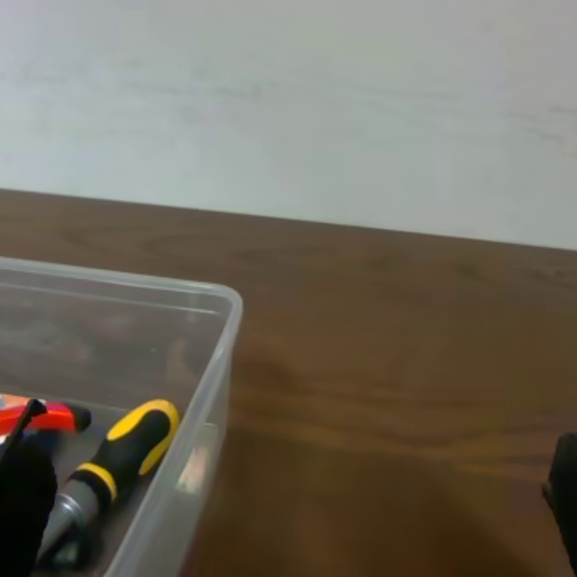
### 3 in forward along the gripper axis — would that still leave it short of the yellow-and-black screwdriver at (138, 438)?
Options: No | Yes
Yes

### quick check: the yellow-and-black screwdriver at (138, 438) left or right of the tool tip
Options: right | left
left

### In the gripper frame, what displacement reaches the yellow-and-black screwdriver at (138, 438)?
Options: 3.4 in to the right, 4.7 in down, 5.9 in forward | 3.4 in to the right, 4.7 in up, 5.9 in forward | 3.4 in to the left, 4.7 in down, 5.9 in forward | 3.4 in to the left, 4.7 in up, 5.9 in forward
3.4 in to the left, 4.7 in down, 5.9 in forward

